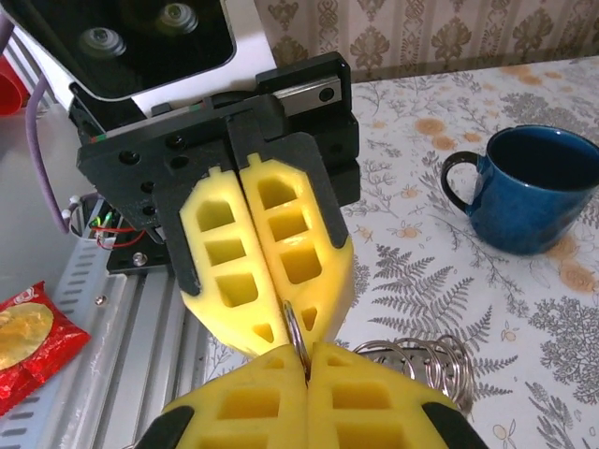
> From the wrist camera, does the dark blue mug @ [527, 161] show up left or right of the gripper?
Right.
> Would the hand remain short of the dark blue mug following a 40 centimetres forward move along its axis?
no
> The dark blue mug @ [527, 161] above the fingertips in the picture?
Yes.
